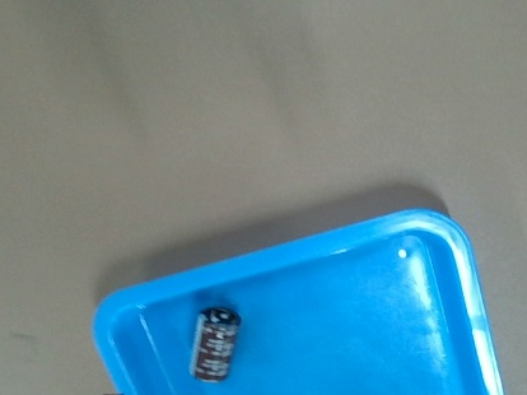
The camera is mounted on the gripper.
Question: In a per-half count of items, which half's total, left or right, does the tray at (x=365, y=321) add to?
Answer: Right

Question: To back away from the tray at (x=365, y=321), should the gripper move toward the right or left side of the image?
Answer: Left

